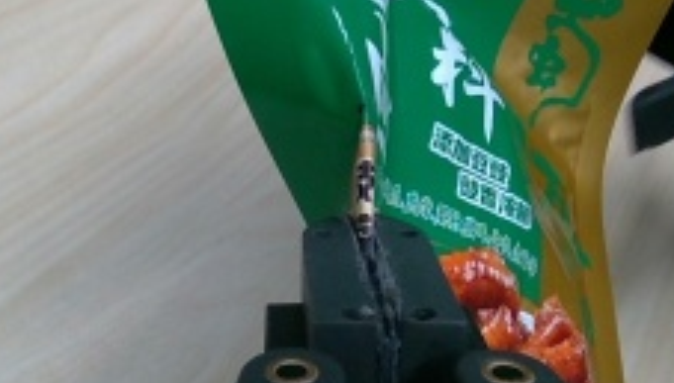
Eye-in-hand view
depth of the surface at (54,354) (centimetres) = 18.7
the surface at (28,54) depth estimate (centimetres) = 26.8
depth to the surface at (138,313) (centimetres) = 20.4
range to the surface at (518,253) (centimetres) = 14.2
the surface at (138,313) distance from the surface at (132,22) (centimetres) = 15.7
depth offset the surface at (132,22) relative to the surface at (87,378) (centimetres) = 11.7
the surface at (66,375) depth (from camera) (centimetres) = 18.4
